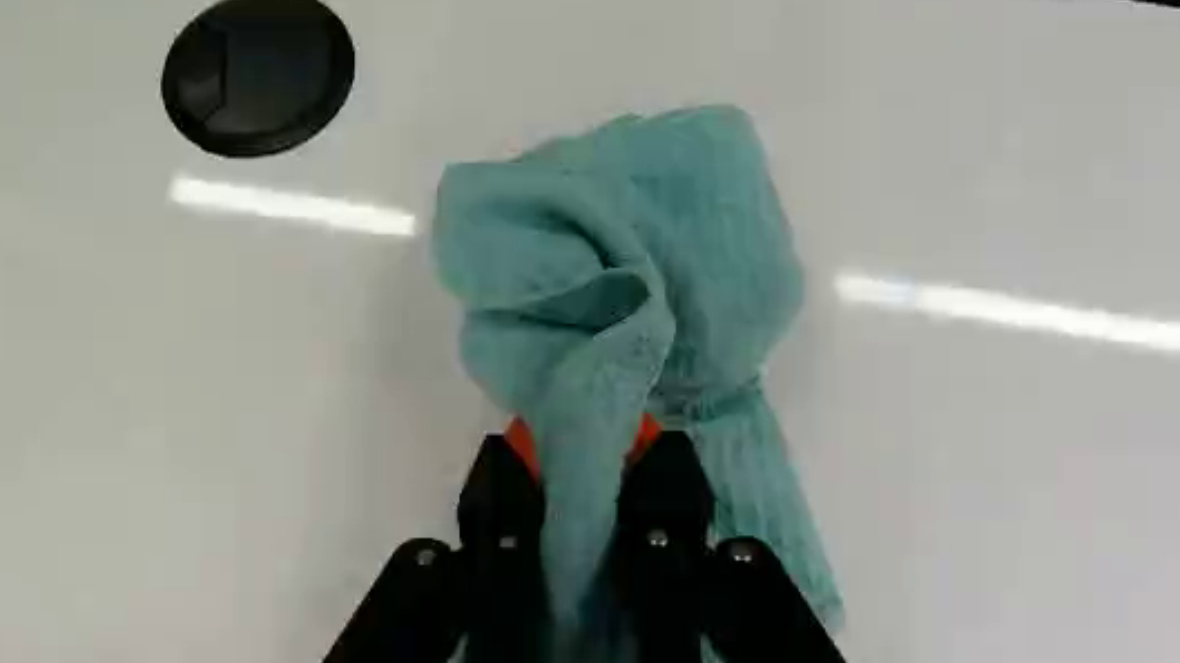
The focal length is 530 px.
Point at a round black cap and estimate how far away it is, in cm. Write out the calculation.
Position in the image: (259, 74)
Edge pixels: (161, 73), (353, 73)
Size in pixels = 353 - 161 = 192 px
Physical size ≈ 8.9 cm
Distance from the camera = focal length · physical size / size in pixels = 530 · 8.9 / 192 = 24.6 cm
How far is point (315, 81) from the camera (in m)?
0.242
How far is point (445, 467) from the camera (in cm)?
20.7
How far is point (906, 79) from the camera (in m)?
0.245
